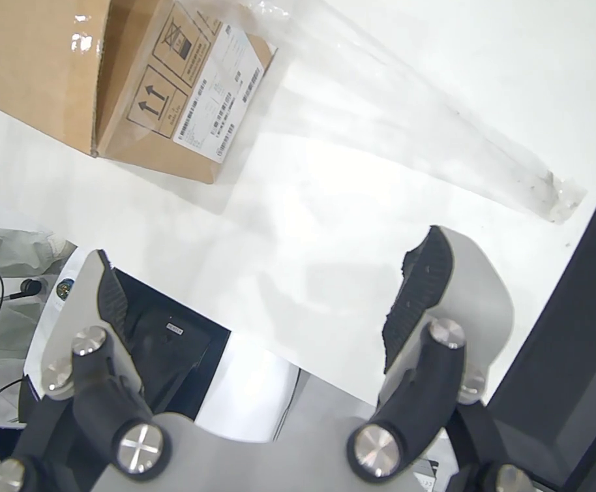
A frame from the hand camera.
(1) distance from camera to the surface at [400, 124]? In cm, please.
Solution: 28.6
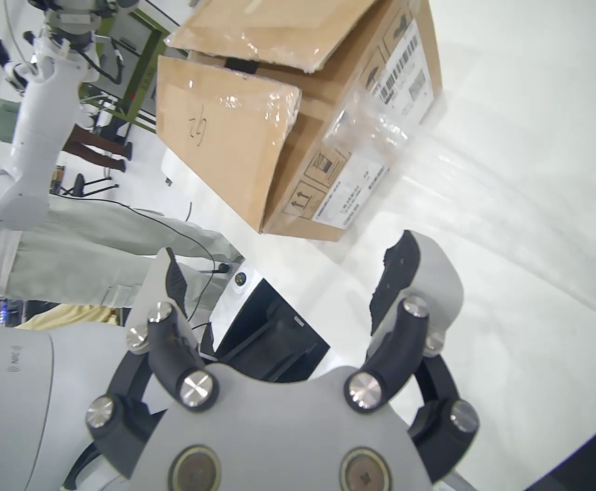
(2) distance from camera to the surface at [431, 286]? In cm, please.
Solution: 7.8
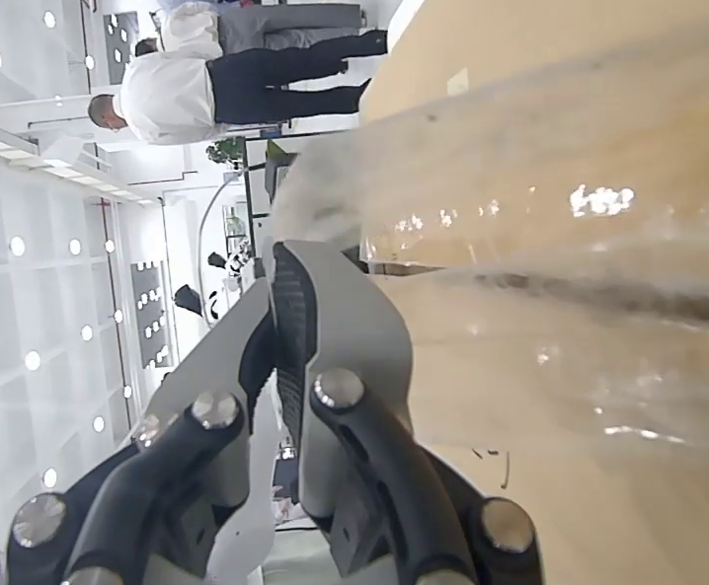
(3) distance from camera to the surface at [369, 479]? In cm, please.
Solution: 7.7
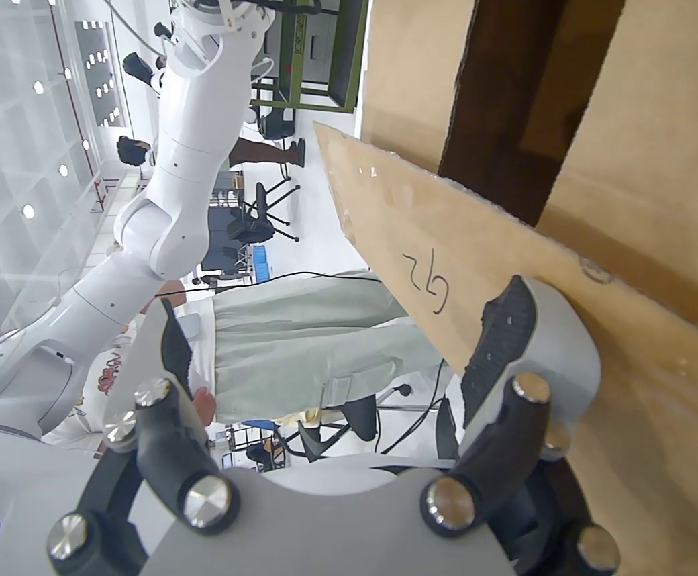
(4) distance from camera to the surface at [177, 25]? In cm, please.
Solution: 30.7
